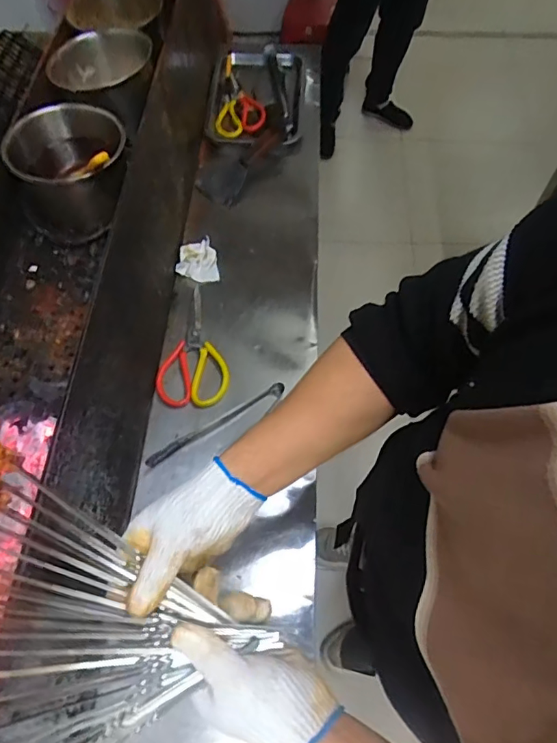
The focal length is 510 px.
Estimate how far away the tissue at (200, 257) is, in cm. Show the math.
Opposite edges: (206, 236), (206, 283)
Real span ≈ 8.2 cm
Apparent span = 283 - 236 = 47 px
Distance = focal length * real span / apparent span = 510 * 8.2 / 47 = 89.0 cm
